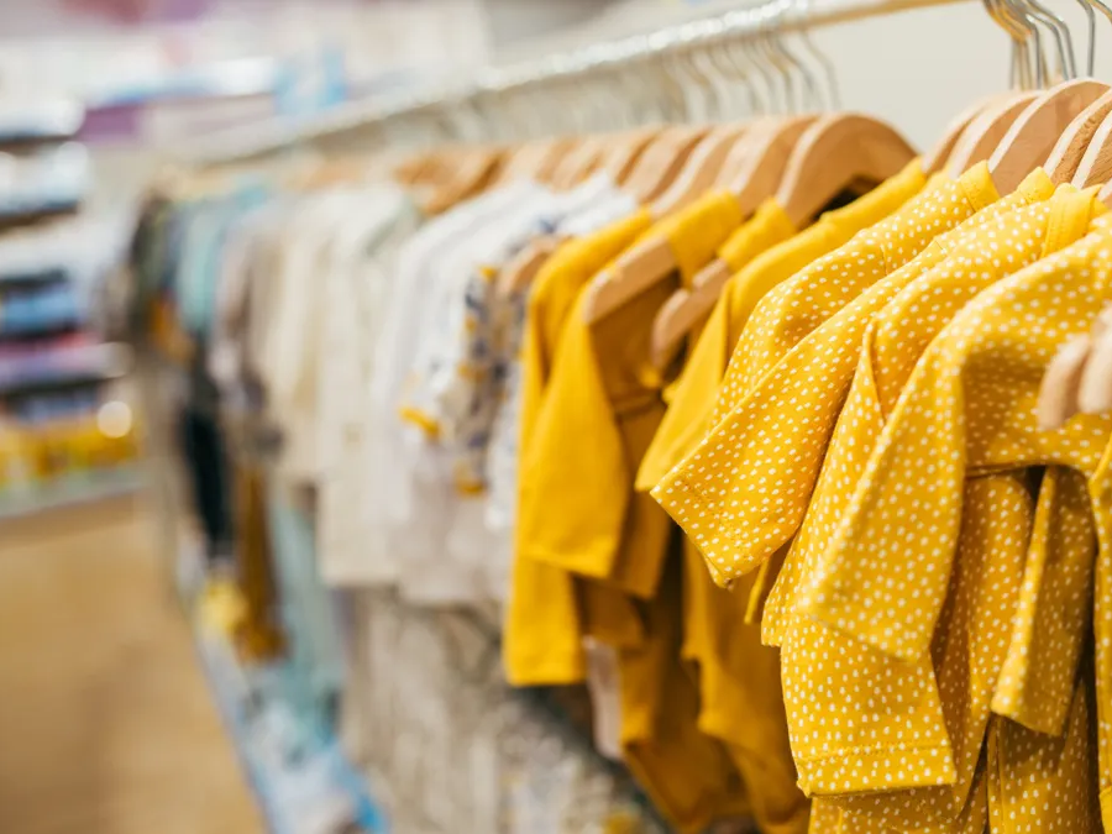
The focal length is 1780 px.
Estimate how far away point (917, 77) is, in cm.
122.9
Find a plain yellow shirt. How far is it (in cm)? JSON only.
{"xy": [543, 583], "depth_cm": 104.0}
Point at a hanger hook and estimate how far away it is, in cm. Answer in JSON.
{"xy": [824, 68], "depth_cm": 122.8}
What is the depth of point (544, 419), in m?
1.003
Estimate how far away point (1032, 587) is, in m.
0.728
